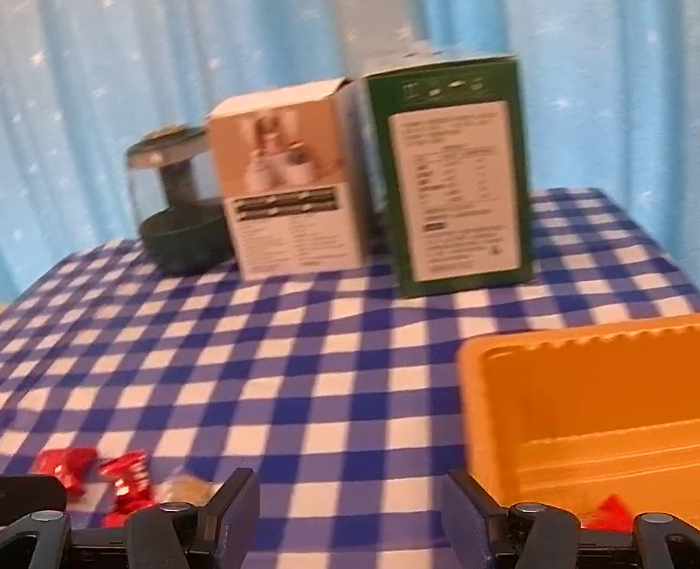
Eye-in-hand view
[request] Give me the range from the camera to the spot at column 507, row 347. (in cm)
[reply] 32.3 centimetres
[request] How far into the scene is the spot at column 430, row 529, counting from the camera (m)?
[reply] 0.291 metres
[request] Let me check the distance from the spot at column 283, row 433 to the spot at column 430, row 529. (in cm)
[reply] 13.0 centimetres
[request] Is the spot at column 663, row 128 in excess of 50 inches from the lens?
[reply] no
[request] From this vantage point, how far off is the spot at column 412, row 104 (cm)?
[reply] 44.0 centimetres
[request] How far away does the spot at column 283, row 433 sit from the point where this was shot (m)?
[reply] 0.380 metres
